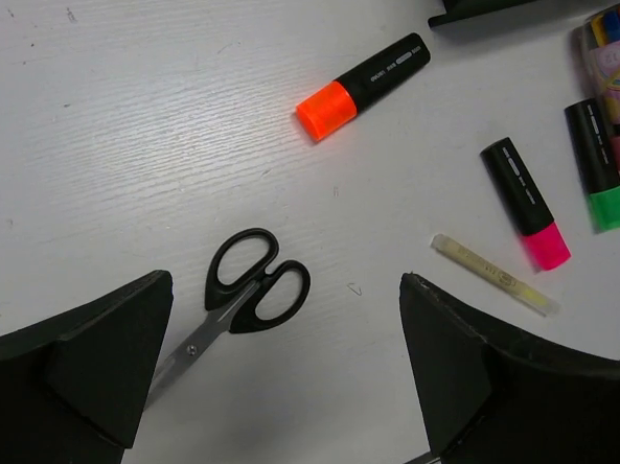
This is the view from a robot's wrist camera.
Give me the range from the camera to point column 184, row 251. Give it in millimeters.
Depth: 254 millimeters.
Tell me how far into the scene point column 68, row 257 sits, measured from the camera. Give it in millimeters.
Depth: 236 millimeters.
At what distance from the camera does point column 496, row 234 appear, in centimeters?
31.6 centimeters from the camera.
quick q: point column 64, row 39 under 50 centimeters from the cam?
yes
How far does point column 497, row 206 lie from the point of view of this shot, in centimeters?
Looks like 31.6 centimeters.
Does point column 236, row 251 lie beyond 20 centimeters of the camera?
yes
